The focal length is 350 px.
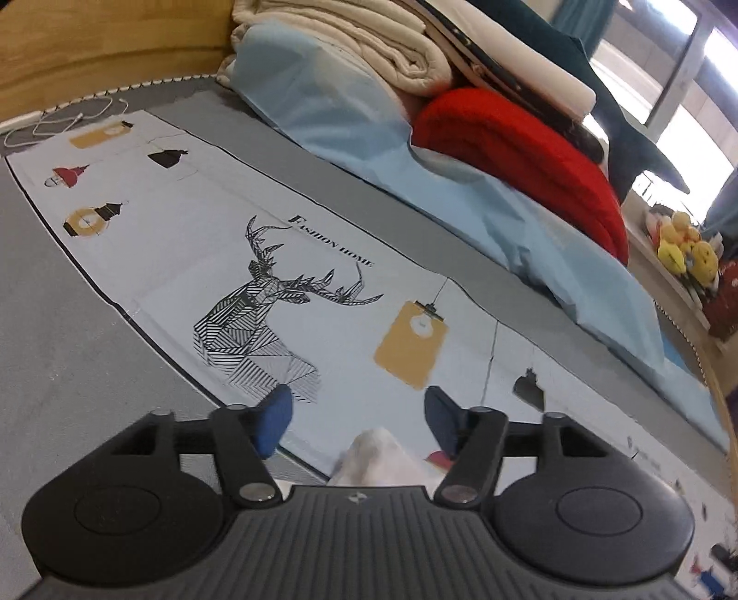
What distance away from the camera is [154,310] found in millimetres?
272

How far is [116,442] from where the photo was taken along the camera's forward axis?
0.233 ft

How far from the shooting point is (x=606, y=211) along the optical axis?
1.775 feet

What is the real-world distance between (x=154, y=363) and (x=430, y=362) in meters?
0.271

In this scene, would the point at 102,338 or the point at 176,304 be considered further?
the point at 176,304

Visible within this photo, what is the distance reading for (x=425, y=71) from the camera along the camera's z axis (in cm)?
59.3

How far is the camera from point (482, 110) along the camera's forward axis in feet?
1.817

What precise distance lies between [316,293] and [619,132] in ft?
2.797

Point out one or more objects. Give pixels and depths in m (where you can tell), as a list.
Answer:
- small white garment [383,457]
- white printed mat [185,259]: 0.326 m
- red knit [517,153]: 0.564 m
- light blue sheet [531,240]: 0.577 m
- grey bed [69,351]: 0.209 m
- white cable [60,121]

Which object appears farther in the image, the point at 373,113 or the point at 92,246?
the point at 373,113

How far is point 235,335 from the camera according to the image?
29.2 centimetres

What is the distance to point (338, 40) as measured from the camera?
58.1cm

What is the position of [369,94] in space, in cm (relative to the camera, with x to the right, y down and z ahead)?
(1.9, -42.6, 58.7)

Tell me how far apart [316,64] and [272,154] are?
0.708ft

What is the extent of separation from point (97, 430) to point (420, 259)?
17.62 inches

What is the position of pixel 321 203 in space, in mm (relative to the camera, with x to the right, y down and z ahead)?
(-58, -158, 497)

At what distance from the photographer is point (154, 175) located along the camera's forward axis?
1.311ft

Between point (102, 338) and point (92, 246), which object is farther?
point (92, 246)
